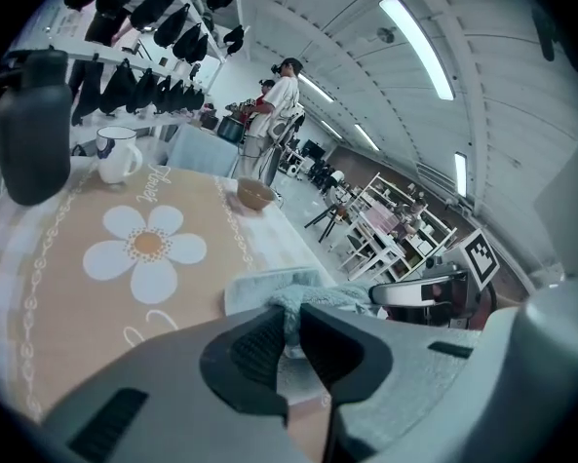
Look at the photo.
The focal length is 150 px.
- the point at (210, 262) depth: 210 mm
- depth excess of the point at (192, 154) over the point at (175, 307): 1040 mm
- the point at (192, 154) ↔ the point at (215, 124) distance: 446 mm
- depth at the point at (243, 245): 280 mm
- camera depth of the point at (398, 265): 3233 mm
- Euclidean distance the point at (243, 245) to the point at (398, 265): 4221 mm
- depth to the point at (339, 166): 5312 mm
